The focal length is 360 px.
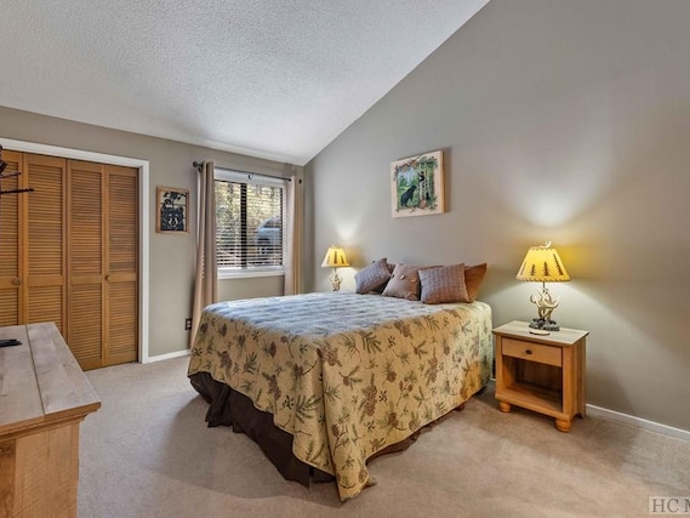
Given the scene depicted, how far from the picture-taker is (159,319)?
370 centimetres

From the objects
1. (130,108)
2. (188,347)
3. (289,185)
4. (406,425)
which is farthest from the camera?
(289,185)

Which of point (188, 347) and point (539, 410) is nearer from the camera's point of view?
point (539, 410)

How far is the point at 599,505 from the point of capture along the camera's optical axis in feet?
5.32

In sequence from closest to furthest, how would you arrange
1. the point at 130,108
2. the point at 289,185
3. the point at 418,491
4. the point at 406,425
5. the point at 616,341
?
the point at 418,491 < the point at 406,425 < the point at 616,341 < the point at 130,108 < the point at 289,185

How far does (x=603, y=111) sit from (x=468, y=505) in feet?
8.48

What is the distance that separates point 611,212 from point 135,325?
14.0 ft

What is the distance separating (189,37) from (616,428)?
13.1 feet

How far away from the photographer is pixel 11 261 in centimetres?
295

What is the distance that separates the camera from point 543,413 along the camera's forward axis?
7.68 feet

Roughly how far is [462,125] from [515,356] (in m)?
2.02

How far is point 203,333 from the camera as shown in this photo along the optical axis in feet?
8.65

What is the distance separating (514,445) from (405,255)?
6.52 ft

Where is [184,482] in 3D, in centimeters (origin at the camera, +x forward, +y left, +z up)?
(177, 80, -111)

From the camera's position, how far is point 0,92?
8.87 ft

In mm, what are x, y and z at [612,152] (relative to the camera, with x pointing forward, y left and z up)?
(2429, -1802, 719)

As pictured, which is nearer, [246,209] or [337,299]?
[337,299]

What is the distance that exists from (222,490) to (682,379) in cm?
272

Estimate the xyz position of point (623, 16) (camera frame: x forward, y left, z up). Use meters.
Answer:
(2.38, -1.84, 1.60)

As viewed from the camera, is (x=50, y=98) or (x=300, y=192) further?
(x=300, y=192)

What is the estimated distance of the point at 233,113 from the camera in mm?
3552

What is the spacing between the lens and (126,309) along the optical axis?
141 inches

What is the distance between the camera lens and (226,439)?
2.16 metres
